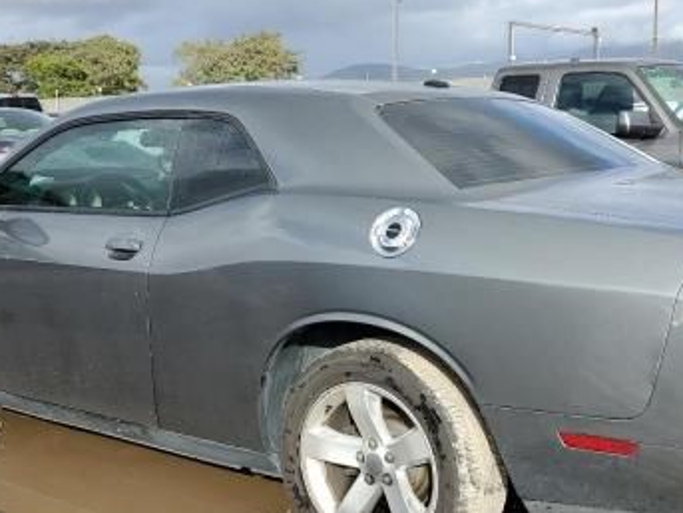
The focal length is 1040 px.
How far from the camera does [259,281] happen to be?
10.9 feet

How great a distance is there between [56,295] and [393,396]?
1533mm

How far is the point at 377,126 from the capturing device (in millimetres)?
3466

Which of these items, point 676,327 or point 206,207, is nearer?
point 676,327

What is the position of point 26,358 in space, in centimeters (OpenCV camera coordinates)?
(-126, 41, 416)

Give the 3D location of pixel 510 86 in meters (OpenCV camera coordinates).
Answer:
(1.50, -1.50, 9.35)

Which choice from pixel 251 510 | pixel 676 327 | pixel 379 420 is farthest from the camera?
pixel 251 510

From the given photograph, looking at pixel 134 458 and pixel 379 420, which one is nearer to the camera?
pixel 379 420

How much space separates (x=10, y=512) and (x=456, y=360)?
1979 millimetres

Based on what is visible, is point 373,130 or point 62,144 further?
point 62,144

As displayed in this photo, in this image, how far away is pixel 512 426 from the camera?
2.86 metres

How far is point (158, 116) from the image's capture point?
391 cm

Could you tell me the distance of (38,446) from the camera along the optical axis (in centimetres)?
465

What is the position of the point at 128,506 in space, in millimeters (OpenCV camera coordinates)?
(-810, 949, 3911)

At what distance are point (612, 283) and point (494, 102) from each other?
5.26ft

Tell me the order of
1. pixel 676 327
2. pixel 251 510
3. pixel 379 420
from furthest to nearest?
1. pixel 251 510
2. pixel 379 420
3. pixel 676 327

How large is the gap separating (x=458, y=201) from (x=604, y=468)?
0.89m

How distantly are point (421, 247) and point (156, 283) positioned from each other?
41.0 inches

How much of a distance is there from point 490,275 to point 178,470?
1936 millimetres

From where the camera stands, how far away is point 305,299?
3220mm

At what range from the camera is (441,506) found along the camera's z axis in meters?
3.00

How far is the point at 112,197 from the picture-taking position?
4.00m

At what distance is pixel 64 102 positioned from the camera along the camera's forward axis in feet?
134
